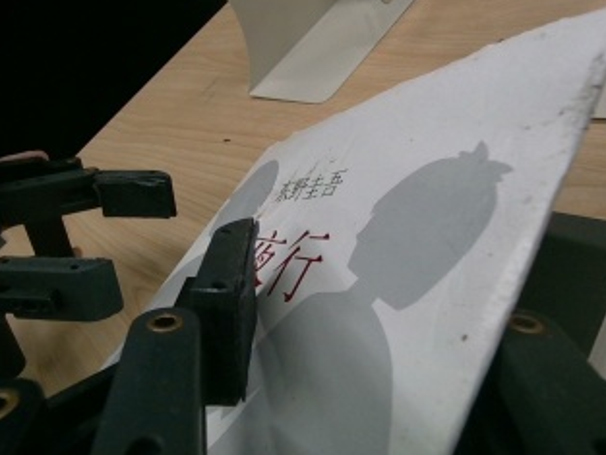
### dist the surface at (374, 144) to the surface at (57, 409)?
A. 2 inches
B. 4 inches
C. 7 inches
B.

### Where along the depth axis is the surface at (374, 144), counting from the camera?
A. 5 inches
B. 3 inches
A.

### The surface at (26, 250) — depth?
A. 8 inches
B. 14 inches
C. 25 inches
B.

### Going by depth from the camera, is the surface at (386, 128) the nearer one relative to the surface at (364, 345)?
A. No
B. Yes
A.

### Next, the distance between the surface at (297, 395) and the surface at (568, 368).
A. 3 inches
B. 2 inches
B.

